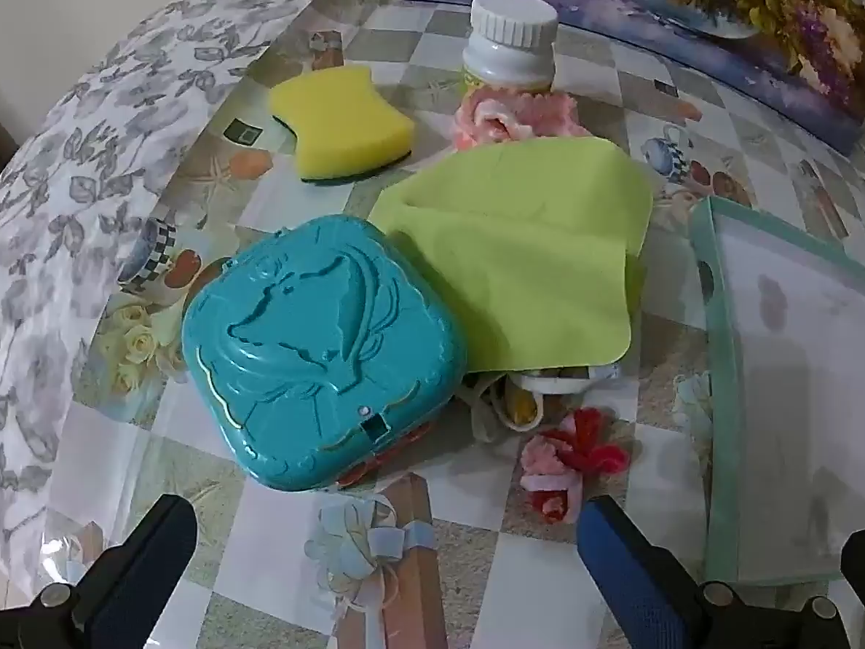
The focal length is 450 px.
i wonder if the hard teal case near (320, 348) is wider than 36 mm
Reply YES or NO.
YES
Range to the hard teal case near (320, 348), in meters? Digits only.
0.132
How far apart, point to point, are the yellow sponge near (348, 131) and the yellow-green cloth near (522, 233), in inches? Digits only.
6.3
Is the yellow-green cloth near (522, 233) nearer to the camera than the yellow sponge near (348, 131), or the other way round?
yellow-green cloth
